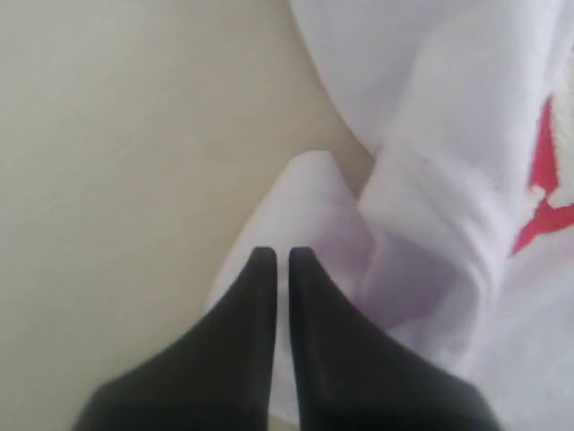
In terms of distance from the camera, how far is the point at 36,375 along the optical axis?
0.179 metres

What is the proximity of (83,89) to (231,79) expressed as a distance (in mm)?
54

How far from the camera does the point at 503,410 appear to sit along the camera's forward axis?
0.669 feet

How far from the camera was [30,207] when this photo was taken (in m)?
0.169

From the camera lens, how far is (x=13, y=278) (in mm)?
172

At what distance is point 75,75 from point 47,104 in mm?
15

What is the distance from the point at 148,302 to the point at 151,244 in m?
0.024

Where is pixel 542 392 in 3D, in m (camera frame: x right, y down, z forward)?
(0.118, 0.090, 0.204)

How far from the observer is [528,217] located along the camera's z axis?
0.187 m

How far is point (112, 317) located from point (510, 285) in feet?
0.552

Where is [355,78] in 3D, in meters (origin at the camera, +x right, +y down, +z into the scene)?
(0.027, -0.045, 0.172)

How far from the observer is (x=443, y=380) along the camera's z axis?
6.5 cm

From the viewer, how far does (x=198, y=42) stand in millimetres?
166

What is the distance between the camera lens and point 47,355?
178mm

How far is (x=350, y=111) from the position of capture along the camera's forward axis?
0.175m

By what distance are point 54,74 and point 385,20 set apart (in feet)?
0.405

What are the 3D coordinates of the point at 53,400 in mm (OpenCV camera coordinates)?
(-94, 83, 181)
